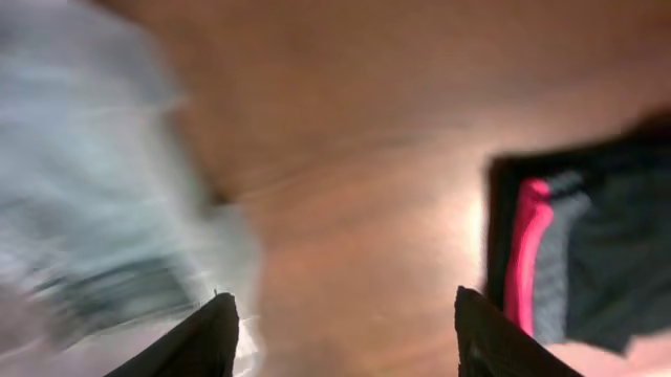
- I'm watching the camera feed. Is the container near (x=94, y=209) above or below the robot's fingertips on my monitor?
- above
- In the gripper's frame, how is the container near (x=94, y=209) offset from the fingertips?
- left 9.1 inches, down 3.3 inches, forward 8.5 inches
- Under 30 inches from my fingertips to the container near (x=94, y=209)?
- yep
